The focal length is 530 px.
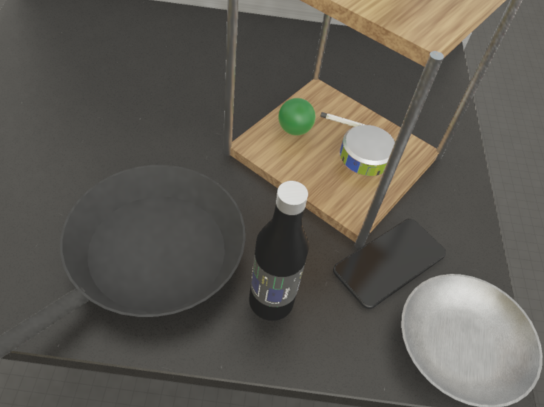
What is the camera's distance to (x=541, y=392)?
5.297ft

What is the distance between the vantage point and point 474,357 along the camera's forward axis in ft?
2.245

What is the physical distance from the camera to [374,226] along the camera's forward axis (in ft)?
2.602

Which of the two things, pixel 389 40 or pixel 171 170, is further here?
pixel 171 170

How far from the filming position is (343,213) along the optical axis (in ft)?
2.583

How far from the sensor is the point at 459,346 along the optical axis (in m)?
0.692

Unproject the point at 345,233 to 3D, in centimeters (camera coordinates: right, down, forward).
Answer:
(10.7, 4.3, 78.2)

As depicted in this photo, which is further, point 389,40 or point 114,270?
point 114,270

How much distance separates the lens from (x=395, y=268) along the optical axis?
74.9 cm

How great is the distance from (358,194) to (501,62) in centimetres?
214.6

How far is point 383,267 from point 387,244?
0.128 feet

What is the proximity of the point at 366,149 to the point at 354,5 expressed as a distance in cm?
30.4

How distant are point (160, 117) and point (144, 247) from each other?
262 mm

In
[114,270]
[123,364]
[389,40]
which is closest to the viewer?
[389,40]

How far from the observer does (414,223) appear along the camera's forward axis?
0.801 m

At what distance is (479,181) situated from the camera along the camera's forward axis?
87.6cm

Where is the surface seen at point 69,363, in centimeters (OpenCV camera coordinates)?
(-24.5, 19.4, 64.6)
